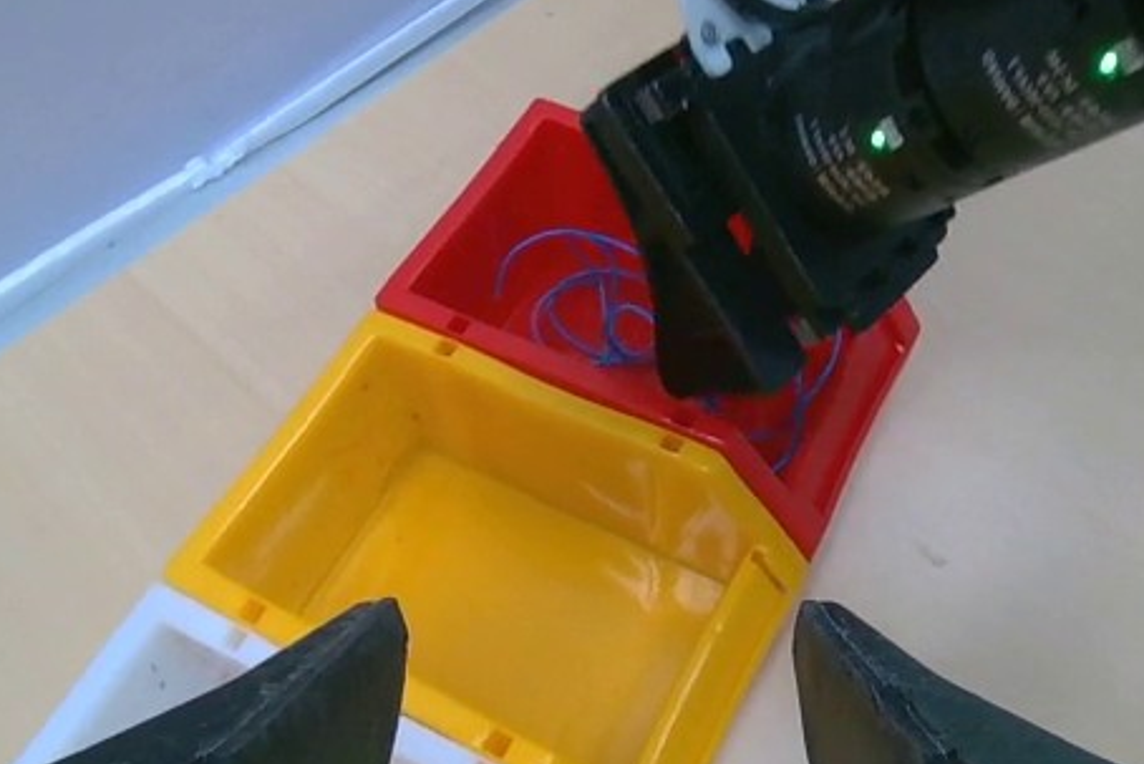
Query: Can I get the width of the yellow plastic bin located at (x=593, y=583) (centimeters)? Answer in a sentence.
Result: The real-world width of the yellow plastic bin located at (x=593, y=583) is close to 11.8 cm.
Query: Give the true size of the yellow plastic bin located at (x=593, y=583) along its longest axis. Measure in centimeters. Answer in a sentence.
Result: The longest measurement of the yellow plastic bin located at (x=593, y=583) is around 18.1 cm.
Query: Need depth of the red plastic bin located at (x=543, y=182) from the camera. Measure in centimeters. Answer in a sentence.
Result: Measured from the camera, the red plastic bin located at (x=543, y=182) is 40.9 cm away.
